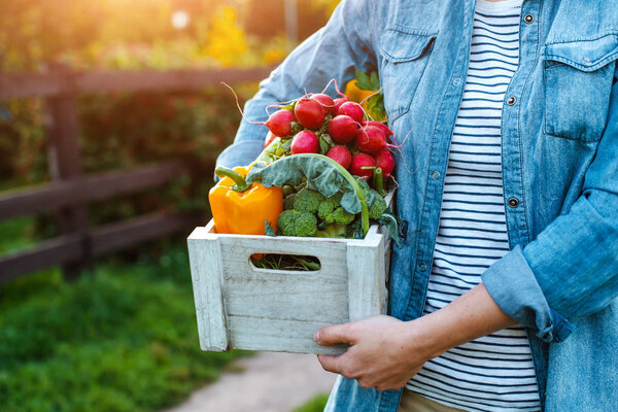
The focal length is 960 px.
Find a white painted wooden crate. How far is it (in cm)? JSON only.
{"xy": [284, 294], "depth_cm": 124.5}
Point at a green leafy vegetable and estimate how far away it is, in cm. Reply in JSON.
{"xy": [316, 179], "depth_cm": 124.2}
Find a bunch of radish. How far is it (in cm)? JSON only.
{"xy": [332, 133], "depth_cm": 132.2}
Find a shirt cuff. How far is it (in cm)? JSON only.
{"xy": [523, 297], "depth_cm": 115.1}
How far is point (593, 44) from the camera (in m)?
1.178
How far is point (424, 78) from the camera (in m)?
1.293
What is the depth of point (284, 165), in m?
1.249
